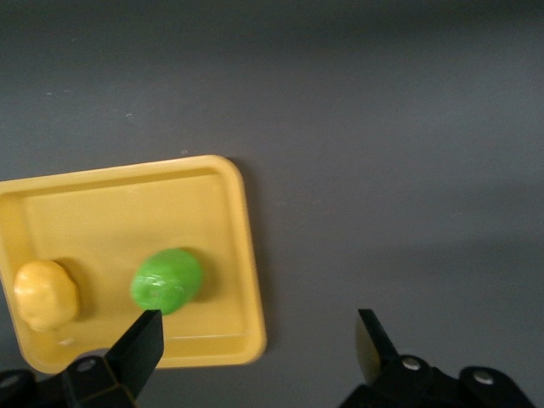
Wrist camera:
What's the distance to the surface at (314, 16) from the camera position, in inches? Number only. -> 14.3
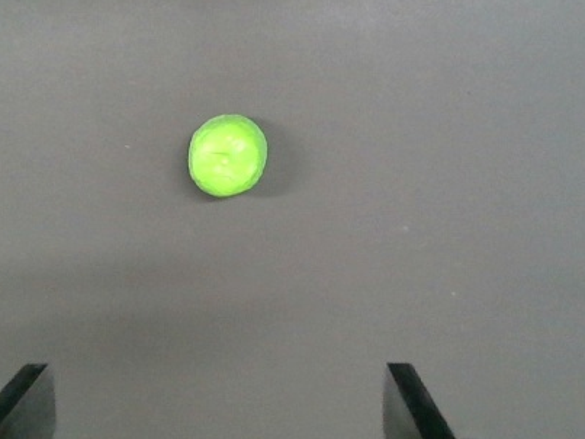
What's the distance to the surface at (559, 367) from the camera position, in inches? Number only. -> 24.5
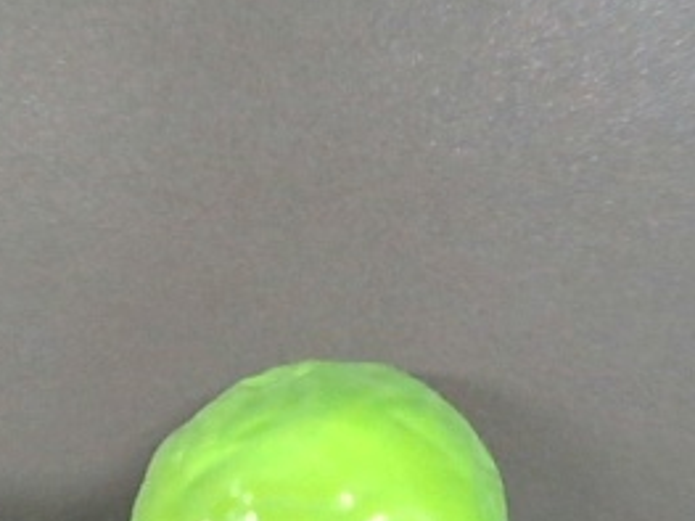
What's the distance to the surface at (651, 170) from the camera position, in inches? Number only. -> 8.9
